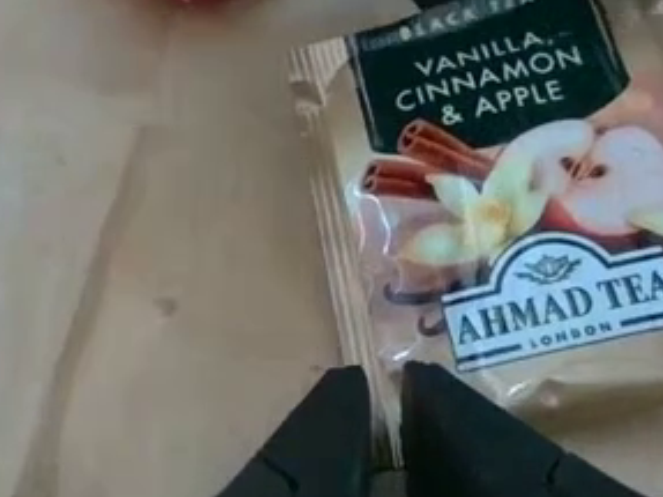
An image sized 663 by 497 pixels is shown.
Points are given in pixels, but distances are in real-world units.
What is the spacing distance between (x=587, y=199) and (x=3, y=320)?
0.281ft

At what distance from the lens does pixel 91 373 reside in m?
0.100

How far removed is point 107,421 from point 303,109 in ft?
0.192

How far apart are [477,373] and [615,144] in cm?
4.2

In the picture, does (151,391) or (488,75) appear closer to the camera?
(151,391)

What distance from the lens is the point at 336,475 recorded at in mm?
71

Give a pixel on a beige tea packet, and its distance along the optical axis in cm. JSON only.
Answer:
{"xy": [555, 211], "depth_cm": 10.8}

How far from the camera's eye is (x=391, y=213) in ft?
0.366

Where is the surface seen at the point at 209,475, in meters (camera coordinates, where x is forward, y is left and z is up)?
(0.092, 0.015, -0.028)

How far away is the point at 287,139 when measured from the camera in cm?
12.3

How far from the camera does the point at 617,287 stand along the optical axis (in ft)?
0.335

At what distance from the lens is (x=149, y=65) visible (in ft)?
0.438

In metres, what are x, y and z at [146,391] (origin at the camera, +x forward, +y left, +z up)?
(0.098, 0.025, -0.019)

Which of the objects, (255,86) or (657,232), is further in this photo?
(255,86)

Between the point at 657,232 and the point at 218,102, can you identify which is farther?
the point at 218,102

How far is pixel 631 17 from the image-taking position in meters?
0.123

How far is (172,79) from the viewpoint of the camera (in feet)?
0.431

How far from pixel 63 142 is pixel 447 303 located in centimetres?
6.9
